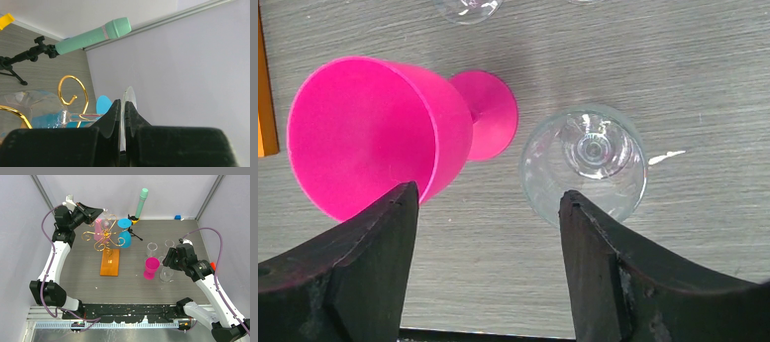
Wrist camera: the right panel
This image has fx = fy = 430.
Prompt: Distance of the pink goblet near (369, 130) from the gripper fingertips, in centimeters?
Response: Approx. 13.4 centimeters.

